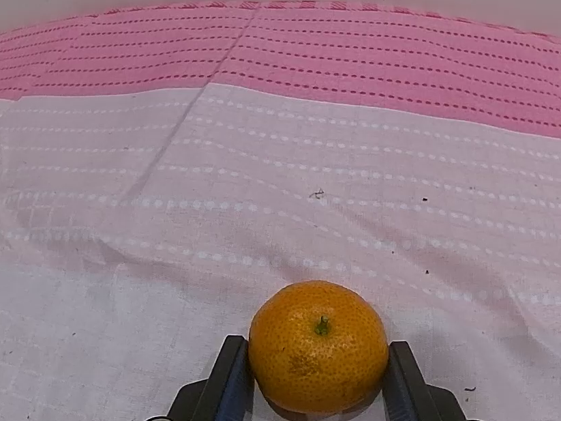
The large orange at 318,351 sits 10 centimetres from the camera.
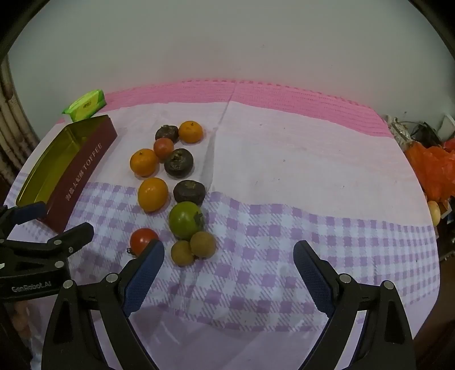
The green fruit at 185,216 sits 16 centimetres from the camera.
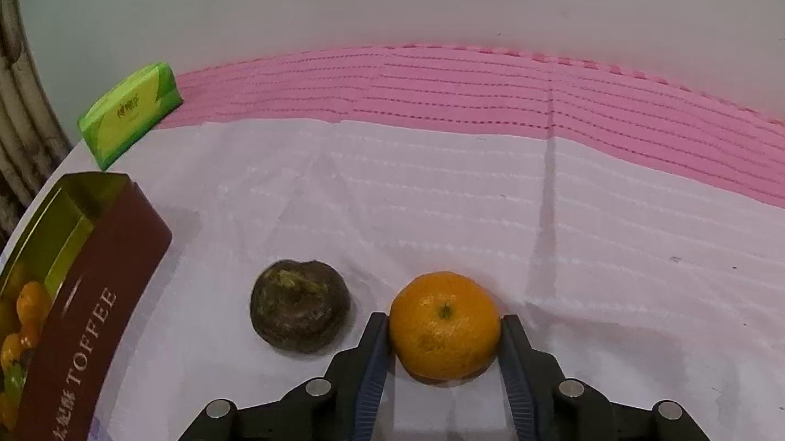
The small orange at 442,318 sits 10 centimetres from the camera.
